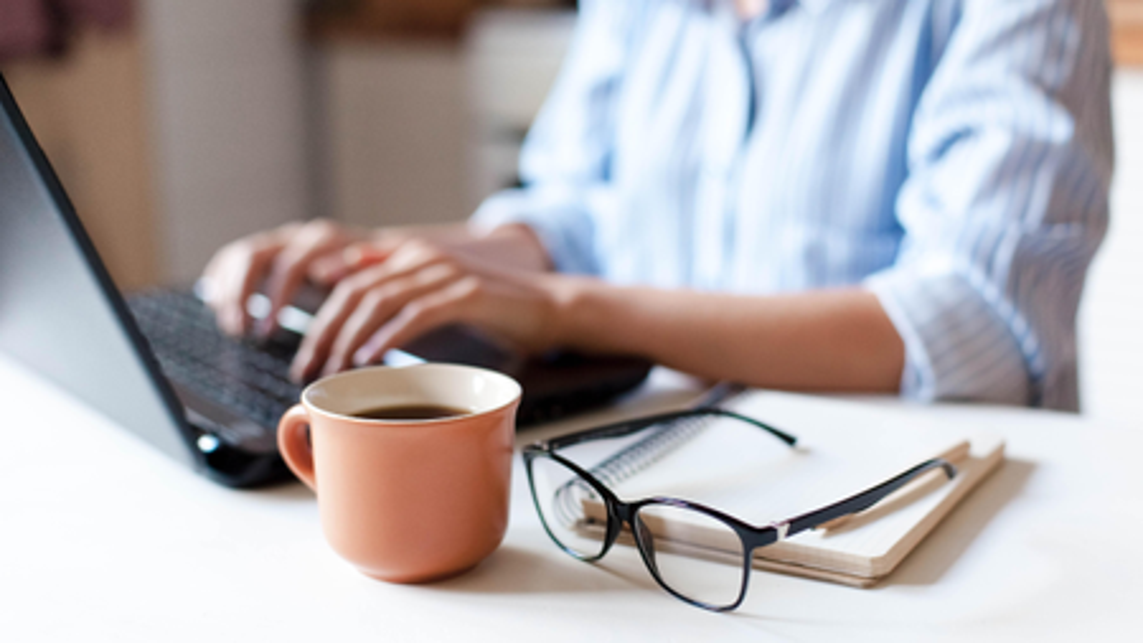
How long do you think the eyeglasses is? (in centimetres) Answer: 17.2 centimetres
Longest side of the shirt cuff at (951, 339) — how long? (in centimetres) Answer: 10.9 centimetres
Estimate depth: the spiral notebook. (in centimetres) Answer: 70.5 centimetres
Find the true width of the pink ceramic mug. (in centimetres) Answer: 8.7 centimetres
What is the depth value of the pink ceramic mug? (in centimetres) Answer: 61.8 centimetres
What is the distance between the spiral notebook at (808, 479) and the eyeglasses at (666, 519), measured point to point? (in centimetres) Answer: 8.0 centimetres
